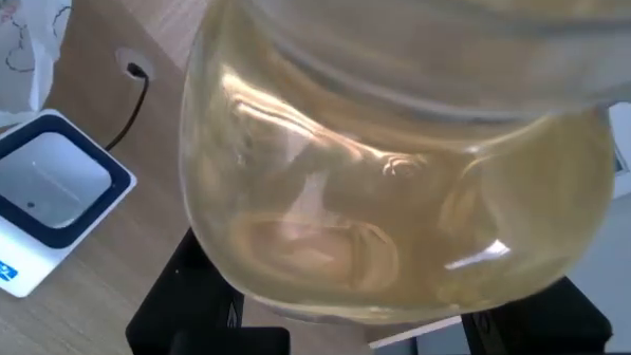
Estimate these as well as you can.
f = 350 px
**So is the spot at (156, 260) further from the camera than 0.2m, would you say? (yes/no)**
Yes.

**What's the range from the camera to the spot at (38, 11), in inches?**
12.1in.

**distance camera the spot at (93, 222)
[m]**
0.300m.

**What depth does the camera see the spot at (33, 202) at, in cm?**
27.1cm.

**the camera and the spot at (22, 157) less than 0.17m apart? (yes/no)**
No.

